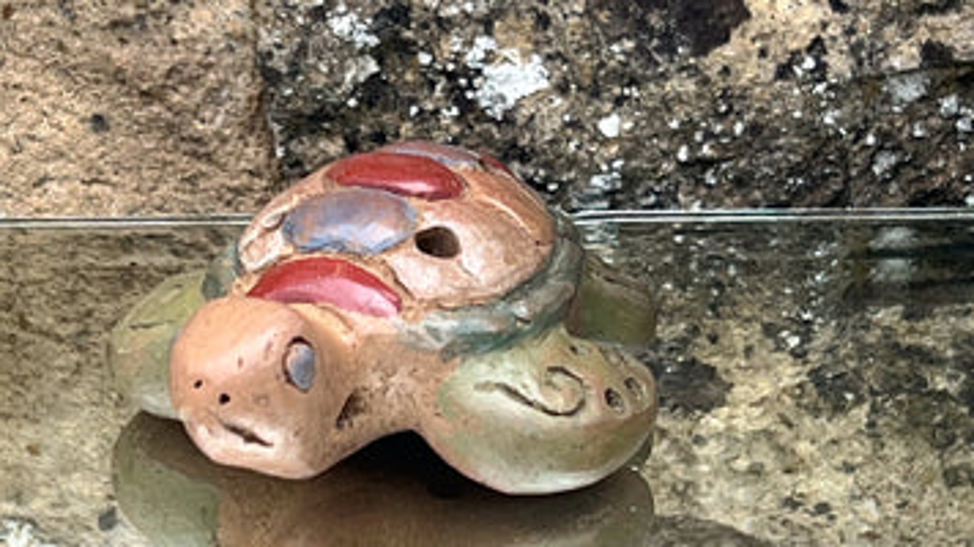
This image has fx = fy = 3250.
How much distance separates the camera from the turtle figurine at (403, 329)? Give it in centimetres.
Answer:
49.2 centimetres
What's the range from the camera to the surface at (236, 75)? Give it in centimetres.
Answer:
61.0 centimetres
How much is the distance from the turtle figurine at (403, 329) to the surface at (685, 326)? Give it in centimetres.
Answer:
8.7 centimetres
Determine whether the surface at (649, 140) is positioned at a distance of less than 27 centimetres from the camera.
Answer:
No
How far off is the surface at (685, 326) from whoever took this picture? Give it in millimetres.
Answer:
564 millimetres
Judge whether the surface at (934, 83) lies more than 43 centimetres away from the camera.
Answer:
Yes
